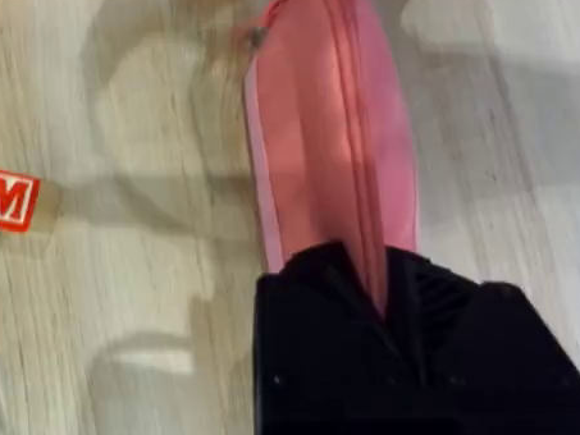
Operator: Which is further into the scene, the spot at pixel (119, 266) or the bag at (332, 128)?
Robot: the spot at pixel (119, 266)
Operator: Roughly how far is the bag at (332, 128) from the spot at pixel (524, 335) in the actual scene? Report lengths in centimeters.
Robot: around 9 cm
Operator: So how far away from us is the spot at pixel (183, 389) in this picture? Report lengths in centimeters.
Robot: around 25 cm
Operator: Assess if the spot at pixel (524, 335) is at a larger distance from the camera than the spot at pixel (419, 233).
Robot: no
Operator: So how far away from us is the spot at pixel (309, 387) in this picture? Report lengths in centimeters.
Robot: around 12 cm
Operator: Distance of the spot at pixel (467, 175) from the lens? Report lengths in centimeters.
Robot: around 28 cm
